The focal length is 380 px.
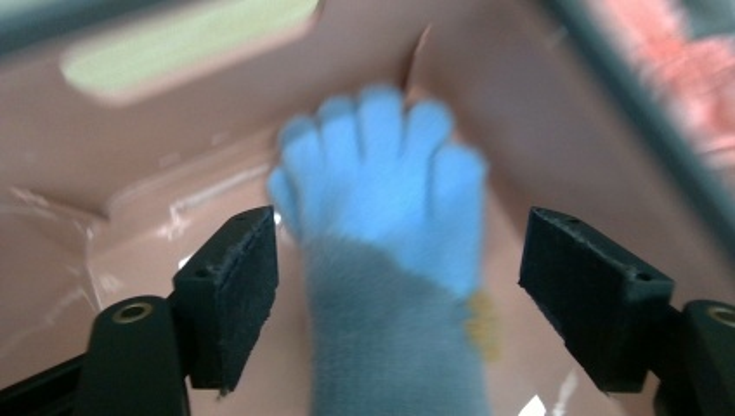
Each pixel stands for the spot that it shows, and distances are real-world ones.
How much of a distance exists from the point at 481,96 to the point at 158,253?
15.8cm

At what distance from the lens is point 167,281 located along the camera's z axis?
0.17 m

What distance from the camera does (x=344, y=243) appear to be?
0.15 m

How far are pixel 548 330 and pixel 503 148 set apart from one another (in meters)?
0.08

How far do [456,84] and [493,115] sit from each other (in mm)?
23

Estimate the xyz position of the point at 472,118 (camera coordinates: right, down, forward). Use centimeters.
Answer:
(4.7, -4.0, 17.0)

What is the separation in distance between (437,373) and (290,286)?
0.247 feet

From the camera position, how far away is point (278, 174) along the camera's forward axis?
17.0cm

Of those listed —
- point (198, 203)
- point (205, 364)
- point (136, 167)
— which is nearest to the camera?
point (205, 364)

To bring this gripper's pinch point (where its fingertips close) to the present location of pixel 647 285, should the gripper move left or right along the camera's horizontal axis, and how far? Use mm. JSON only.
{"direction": "right", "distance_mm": 41}

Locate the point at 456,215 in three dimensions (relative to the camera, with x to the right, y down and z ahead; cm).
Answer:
(3.7, 0.3, 15.8)

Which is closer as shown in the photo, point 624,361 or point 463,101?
point 624,361

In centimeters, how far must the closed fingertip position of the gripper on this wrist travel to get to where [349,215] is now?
4.4

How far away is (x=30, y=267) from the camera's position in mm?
138

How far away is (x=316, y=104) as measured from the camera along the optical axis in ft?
0.57

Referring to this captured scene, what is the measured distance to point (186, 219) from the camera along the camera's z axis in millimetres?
174

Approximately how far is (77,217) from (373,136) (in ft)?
0.43

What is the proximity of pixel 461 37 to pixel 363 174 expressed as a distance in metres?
0.07

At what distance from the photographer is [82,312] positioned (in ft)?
0.51

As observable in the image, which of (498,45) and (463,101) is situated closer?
(498,45)

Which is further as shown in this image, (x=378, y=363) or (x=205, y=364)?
(x=378, y=363)

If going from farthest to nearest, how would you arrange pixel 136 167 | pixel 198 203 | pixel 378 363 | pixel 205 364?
1. pixel 198 203
2. pixel 136 167
3. pixel 378 363
4. pixel 205 364

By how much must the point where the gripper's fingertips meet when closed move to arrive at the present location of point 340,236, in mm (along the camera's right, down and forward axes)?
(-20, 4, 38)

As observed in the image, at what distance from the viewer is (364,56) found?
160 millimetres

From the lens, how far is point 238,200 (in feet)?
0.58

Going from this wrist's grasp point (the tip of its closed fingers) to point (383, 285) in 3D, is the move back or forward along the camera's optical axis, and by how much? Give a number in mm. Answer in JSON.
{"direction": "forward", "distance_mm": 29}

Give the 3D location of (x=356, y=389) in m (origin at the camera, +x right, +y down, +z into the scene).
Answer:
(-0.004, 0.061, 0.126)
